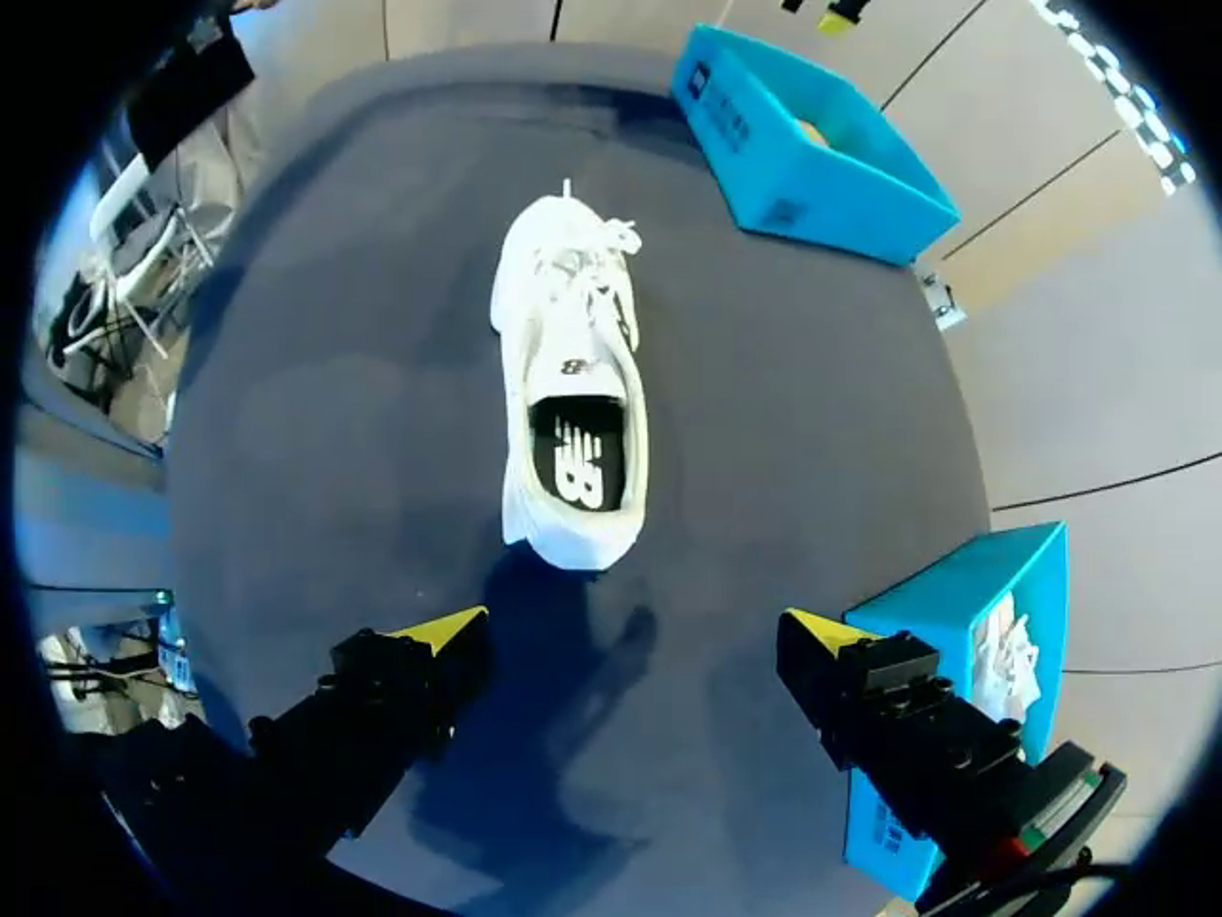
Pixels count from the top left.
Where would you grab the box at column 846, row 186, its left or right side, to pull it in toward the middle of the image?
Answer:
left
Would turning the camera right reduce the error in centring the box at column 846, row 186?
Answer:
yes
